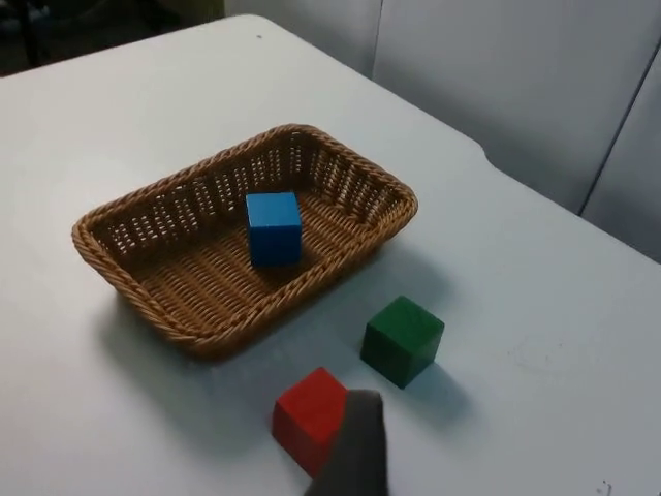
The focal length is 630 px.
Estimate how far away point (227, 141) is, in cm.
81.0
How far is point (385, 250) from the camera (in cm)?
69.0
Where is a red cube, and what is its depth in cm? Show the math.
Location: (311, 419)
Opposite edges: (285, 449), (345, 389)
Span in pixels = sqrt((345 - 285)**2 + (449 - 389)**2) = 85 px
Real span ~ 6.7 cm
Distance from the camera = focal length * real span / span in pixels = 630 * 6.7 / 85 = 49.7 cm
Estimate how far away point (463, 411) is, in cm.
54.6
